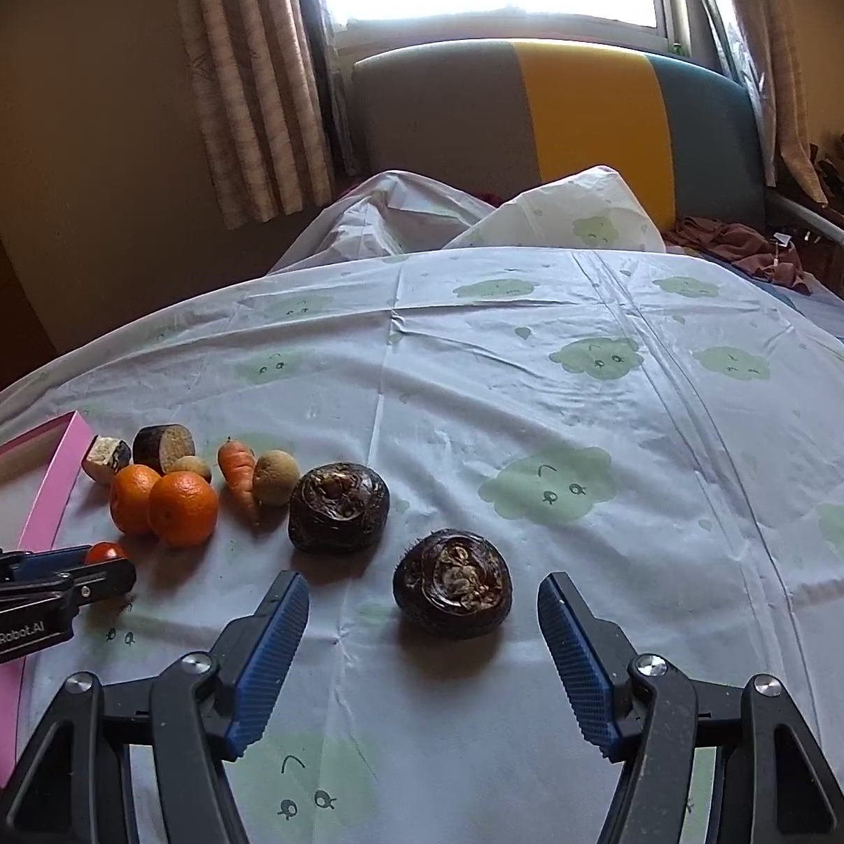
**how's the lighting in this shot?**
daylight comes from a bright, washed-out window at the back, while the wall and corners of the room look dim.

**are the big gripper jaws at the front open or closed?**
open

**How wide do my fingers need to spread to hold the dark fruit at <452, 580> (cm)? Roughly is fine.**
4

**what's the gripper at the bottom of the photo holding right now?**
nothing

